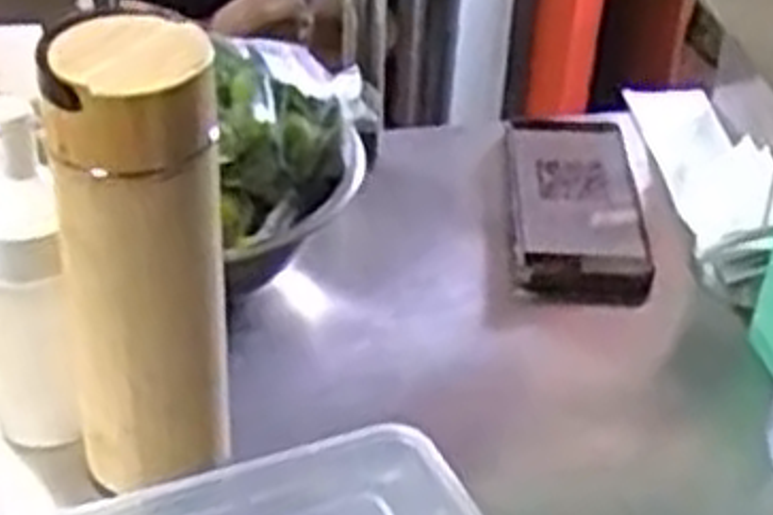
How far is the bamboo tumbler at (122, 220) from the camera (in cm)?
61.4
